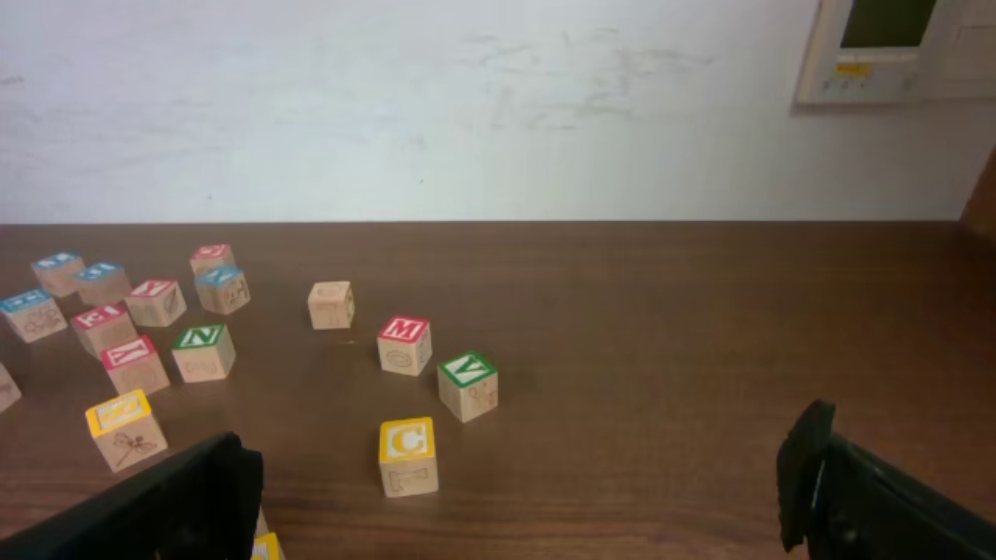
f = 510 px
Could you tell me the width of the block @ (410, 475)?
3.0cm.

